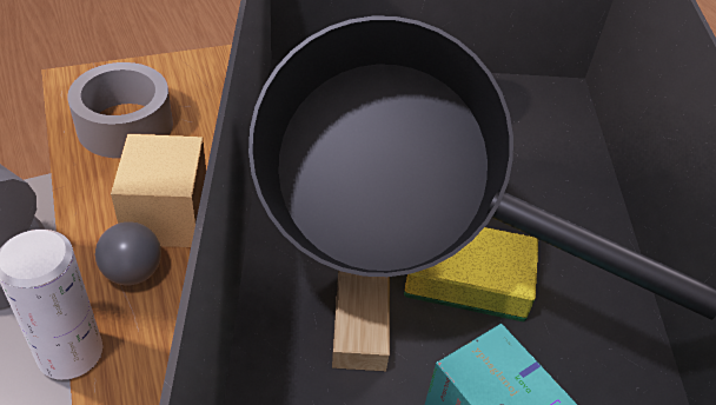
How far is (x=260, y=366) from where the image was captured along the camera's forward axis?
0.644 meters

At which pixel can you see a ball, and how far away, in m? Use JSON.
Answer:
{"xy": [127, 253], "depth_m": 0.657}

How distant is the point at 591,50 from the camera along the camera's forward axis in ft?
3.016

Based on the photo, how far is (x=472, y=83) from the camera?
0.624 metres

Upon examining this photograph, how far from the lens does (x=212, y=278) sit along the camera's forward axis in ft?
1.692

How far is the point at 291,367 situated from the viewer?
64.6 cm

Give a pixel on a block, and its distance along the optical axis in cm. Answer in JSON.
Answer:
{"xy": [362, 323], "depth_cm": 64.7}

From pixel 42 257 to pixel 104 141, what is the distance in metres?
0.266

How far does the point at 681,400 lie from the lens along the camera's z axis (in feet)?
2.131

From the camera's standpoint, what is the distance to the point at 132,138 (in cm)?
72.2

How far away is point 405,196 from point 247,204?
0.516 feet

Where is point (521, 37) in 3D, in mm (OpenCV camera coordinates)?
(194, -197, 906)

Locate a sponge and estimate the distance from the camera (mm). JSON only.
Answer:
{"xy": [483, 277], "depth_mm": 679}

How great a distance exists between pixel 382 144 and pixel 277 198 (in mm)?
110

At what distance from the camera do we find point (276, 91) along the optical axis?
0.609 m

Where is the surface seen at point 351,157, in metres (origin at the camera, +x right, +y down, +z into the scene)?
(-0.006, -0.041, 0.688)

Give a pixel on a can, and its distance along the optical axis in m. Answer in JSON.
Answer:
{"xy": [50, 303], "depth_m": 0.550}
